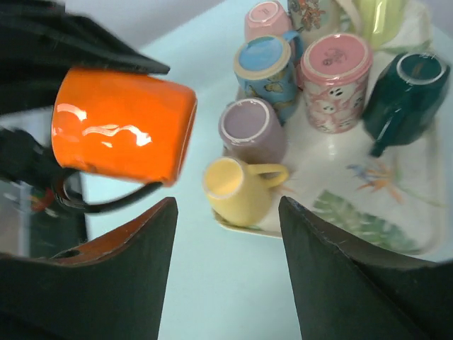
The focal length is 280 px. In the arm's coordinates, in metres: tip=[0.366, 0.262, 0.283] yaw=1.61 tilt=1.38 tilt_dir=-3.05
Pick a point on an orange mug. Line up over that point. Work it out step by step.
Orange mug: at (122, 125)
Where the gripper would land: (281, 271)
Offset right in the picture ≈ -0.070 m
Offset up in the picture ≈ 0.058 m
Picture right, in the arm's axes = (cos(yaw), sin(yaw)) = (cos(1.61), sin(1.61)) = (-0.039, 0.999)
Picture up, in the arm's axes = (-sin(yaw), cos(yaw)) = (-0.999, -0.039)
Move = offset right × picture right + offset up × picture up = -0.070 × (-0.039, 0.999) + 0.058 × (-0.999, -0.039) = (-0.055, -0.072) m
Goal = tip + move = (0.366, 0.262) + (-0.055, -0.072) = (0.311, 0.190) m
Length of the move = √((-0.055)² + (-0.072)²) = 0.091 m
Lined up already (within 0.02 m)? 0.091 ≥ 0.02, so no
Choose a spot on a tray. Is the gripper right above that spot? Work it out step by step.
Tray: at (387, 209)
Where the gripper would land: (281, 271)
Offset right in the picture ≈ 0.147 m
Offset up in the picture ≈ 0.071 m
Picture right, in the arm's axes = (cos(yaw), sin(yaw)) = (cos(1.61), sin(1.61)) = (-0.039, 0.999)
Picture up, in the arm's axes = (-sin(yaw), cos(yaw)) = (-0.999, -0.039)
Move = offset right × picture right + offset up × picture up = 0.147 × (-0.039, 0.999) + 0.071 × (-0.999, -0.039) = (-0.077, 0.144) m
Goal = tip + move = (0.366, 0.262) + (-0.077, 0.144) = (0.289, 0.406) m
Length of the move = √((-0.077)² + 0.144²) = 0.163 m
Lined up (within 0.02 m)? 0.163 ≥ 0.02, so no
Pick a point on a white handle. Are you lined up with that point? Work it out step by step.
White handle: at (356, 17)
Where the gripper would land: (281, 271)
Offset right in the picture ≈ 0.157 m
Offset up in the picture ≈ 0.355 m
Picture right, in the arm's axes = (cos(yaw), sin(yaw)) = (cos(1.61), sin(1.61)) = (-0.039, 0.999)
Picture up, in the arm's axes = (-sin(yaw), cos(yaw)) = (-0.999, -0.039)
Move = offset right × picture right + offset up × picture up = 0.157 × (-0.039, 0.999) + 0.355 × (-0.999, -0.039) = (-0.361, 0.143) m
Goal = tip + move = (0.366, 0.262) + (-0.361, 0.143) = (0.005, 0.405) m
Length of the move = √((-0.361)² + 0.143²) = 0.388 m
Lined up (within 0.02 m)? 0.388 ≥ 0.02, so no
